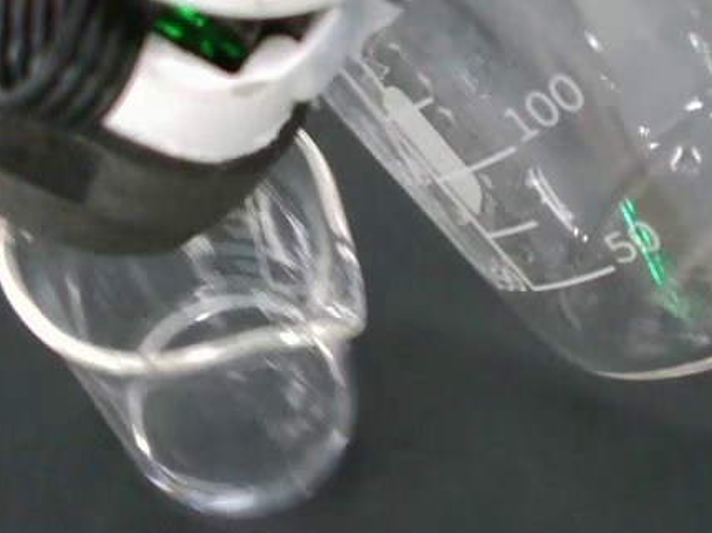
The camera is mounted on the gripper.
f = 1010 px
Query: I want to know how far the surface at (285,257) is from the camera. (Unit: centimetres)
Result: 31.4
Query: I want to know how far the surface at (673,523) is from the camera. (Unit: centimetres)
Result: 27.2
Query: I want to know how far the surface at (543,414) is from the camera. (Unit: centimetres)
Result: 29.0
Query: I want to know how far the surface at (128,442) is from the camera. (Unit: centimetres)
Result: 28.8
